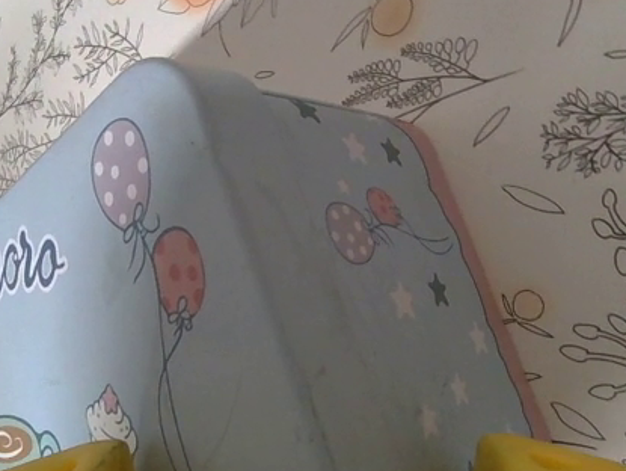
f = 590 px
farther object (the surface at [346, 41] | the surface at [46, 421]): surface at [346, 41]
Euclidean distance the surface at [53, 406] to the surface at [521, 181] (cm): 10
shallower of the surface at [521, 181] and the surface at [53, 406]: surface at [53, 406]
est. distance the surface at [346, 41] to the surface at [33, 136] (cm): 16
